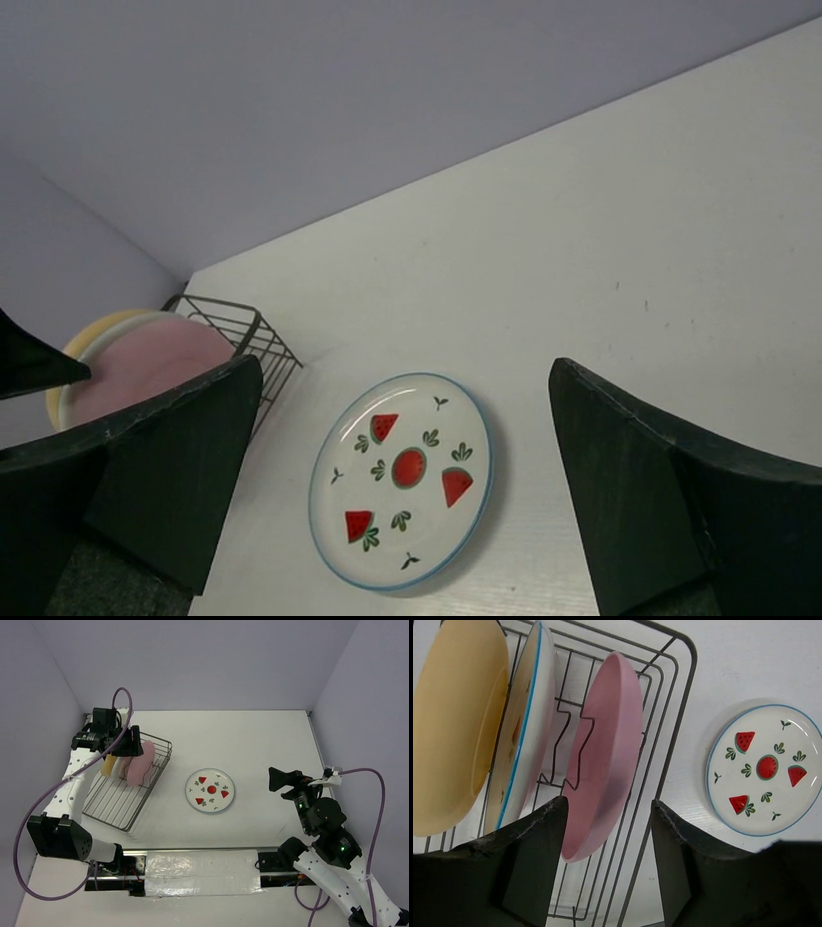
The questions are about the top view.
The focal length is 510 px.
Question: fingers to the flat plate seen at (405, 481) how far
Reply in plain English.
Answer: Approximately 14.3 inches.

